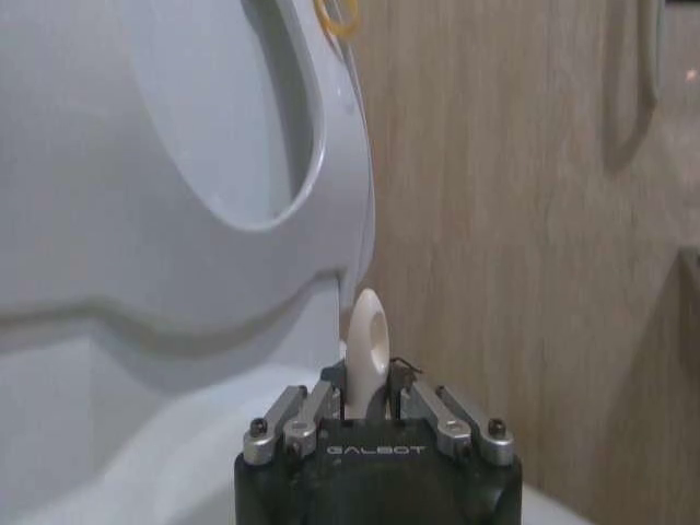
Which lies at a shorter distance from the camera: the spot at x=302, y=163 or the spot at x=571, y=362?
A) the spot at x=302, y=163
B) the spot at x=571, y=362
A)
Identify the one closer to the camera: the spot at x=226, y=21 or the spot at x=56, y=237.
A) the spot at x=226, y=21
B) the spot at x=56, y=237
B)
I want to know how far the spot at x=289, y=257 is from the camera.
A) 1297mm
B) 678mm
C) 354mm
C)
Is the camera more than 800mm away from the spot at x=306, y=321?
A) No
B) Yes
A)
